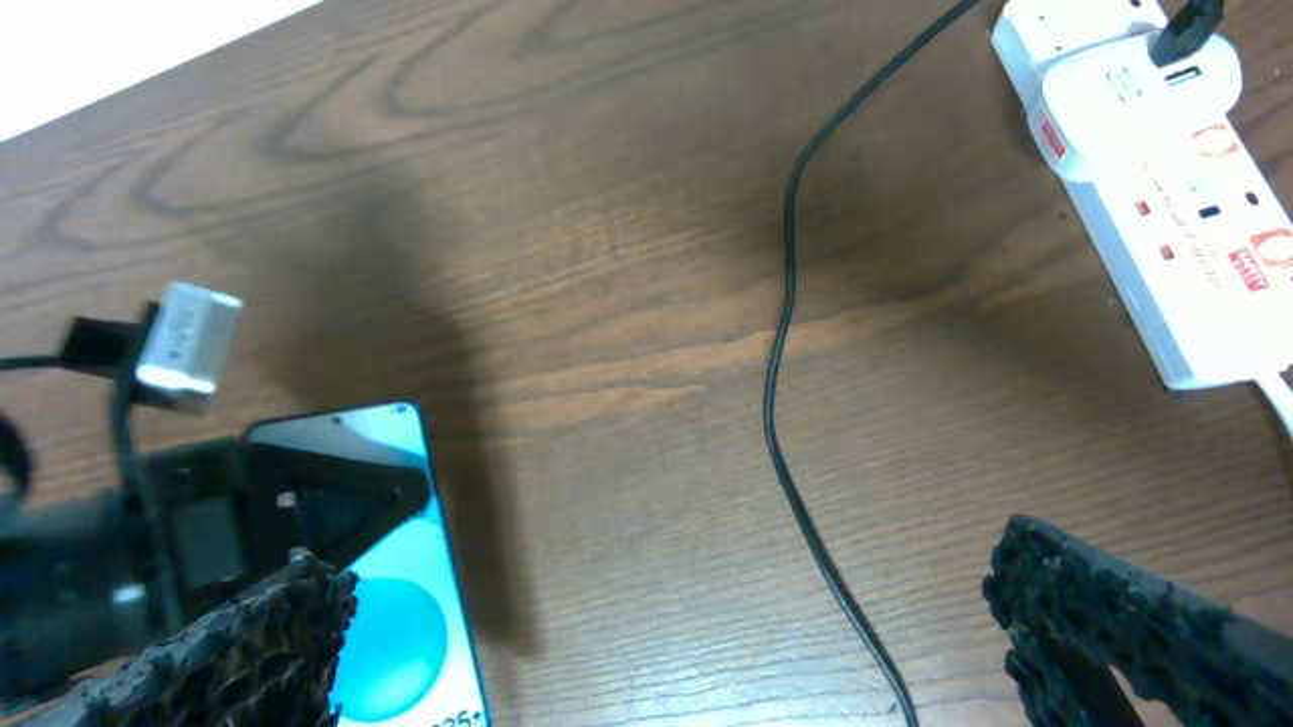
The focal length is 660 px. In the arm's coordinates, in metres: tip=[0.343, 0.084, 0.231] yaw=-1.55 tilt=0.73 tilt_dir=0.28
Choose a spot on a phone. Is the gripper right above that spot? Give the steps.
Phone: pixel (407, 667)
Going straight down, the gripper lands at: (754, 561)
Gap right in the picture ≈ -0.143 m
Gap up in the picture ≈ -0.043 m
Picture right, in the arm's axes = (cos(yaw), sin(yaw)) = (cos(-1.55), sin(-1.55)) = (0.021, -1.000)
Picture up, in the arm's axes = (-sin(yaw), cos(yaw)) = (1.000, 0.021)
Move = gap right · picture right + gap up · picture up = -0.143 · (0.021, -1.000) + (-0.043) · (1.000, 0.021) = (-0.046, 0.142) m
Goal = tip + move = (0.343, 0.084) + (-0.046, 0.142) = (0.297, 0.226) m
Length of the move = √((-0.046)² + 0.142²) = 0.149 m
Lined up (within 0.02 m)? 0.149 ≥ 0.02, so no
